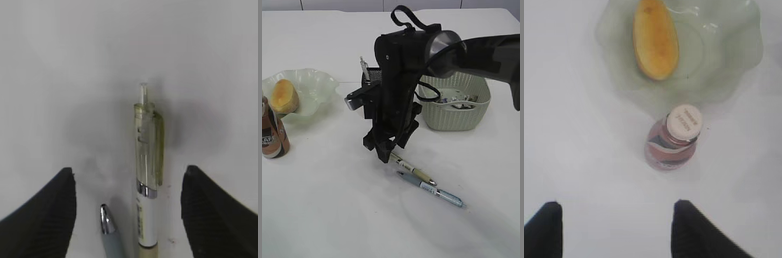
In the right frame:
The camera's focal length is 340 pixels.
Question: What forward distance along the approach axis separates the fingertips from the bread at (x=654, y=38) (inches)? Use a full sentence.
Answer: The forward offset of the bread at (x=654, y=38) from the gripper's fingertips along the gripper's pointing direction is 14.1 inches.

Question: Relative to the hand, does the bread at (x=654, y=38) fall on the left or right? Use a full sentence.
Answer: The bread at (x=654, y=38) lies to the gripper's right.

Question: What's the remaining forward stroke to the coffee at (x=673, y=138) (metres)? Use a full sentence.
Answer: The along-axis distance from the fingertips to the coffee at (x=673, y=138) works out to 0.206 metres.

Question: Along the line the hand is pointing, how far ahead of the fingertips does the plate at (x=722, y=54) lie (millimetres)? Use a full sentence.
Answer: Along the gripper's pointing direction, the plate at (x=722, y=54) lies ahead of the fingertips by 403 millimetres.

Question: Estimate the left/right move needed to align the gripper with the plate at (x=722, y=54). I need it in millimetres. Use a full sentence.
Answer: To be in line with the plate at (x=722, y=54), the fingertips should slide 154 millimetres to the right.

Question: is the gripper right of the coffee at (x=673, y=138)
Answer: No.

